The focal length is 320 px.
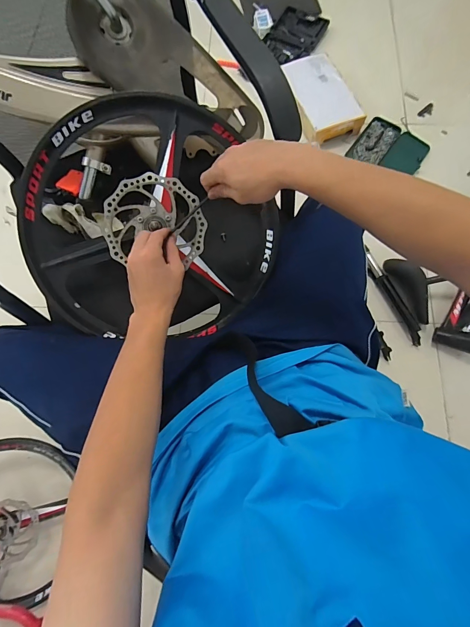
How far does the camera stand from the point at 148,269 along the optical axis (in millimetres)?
426

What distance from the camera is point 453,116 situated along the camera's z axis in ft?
4.01

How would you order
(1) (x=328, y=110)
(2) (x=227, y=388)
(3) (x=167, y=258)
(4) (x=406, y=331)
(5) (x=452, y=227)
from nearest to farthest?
(5) (x=452, y=227)
(2) (x=227, y=388)
(3) (x=167, y=258)
(4) (x=406, y=331)
(1) (x=328, y=110)

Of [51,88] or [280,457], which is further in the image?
[51,88]

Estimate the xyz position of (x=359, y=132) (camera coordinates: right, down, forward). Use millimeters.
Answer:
(461, -669, 1194)

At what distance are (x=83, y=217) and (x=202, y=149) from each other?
29.4 cm

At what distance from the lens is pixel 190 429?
0.40m

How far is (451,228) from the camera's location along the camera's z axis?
27.1 cm

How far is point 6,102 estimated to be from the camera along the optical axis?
50.7 cm

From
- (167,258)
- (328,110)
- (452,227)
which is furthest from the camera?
(328,110)

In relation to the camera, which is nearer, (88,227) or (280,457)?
(280,457)

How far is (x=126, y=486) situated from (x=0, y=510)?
2.539 ft

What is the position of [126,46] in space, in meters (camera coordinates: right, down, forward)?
(-0.171, -0.418, 0.506)

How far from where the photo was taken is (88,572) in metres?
0.24

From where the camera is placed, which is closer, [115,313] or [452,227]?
[452,227]

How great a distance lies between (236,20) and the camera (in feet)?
1.59

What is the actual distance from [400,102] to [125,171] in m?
1.19

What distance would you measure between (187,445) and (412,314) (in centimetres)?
87.0

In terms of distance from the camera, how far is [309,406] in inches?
14.22

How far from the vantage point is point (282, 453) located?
0.29 meters

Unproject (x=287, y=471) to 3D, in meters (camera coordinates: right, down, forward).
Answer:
(0.046, 0.139, 0.284)

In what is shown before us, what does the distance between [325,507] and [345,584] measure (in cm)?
6.5

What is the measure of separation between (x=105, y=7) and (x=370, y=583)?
72.2cm
